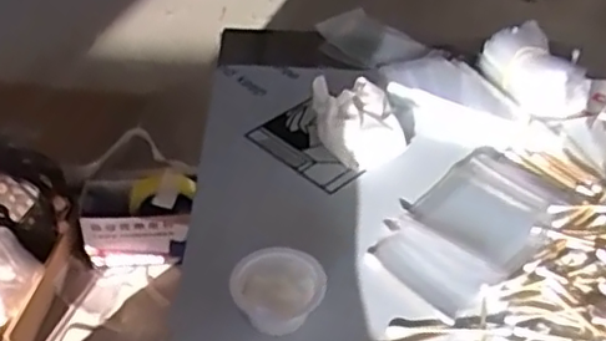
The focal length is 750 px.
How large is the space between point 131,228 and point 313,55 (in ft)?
1.526

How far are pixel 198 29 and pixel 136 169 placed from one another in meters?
0.491

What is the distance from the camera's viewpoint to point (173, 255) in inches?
41.14

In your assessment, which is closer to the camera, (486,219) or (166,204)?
(486,219)

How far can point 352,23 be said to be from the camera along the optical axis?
695mm

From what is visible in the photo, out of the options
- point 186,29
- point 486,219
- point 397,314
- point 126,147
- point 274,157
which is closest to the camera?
point 397,314

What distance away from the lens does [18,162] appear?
0.978 metres

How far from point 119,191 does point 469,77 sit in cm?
59.0

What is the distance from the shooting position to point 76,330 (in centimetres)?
98.8

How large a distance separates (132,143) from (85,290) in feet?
0.804

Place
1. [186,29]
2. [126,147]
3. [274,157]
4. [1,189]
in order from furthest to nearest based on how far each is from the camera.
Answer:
1. [186,29]
2. [126,147]
3. [1,189]
4. [274,157]

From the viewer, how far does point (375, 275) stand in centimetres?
48.0

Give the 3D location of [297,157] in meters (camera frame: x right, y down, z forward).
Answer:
(-0.004, -0.010, 0.563)

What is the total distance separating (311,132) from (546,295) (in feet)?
0.713

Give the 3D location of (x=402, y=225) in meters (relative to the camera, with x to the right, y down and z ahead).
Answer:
(0.067, 0.037, 0.507)

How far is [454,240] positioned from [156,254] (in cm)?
64.1

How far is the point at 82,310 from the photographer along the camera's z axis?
3.302 ft

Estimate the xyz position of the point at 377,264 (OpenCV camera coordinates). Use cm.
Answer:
(4.8, 6.1, 48.5)

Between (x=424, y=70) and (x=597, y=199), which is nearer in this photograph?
(x=597, y=199)

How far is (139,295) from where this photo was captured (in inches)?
40.78

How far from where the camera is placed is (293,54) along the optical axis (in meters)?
0.677

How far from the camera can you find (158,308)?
1031mm

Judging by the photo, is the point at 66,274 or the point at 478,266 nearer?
the point at 478,266
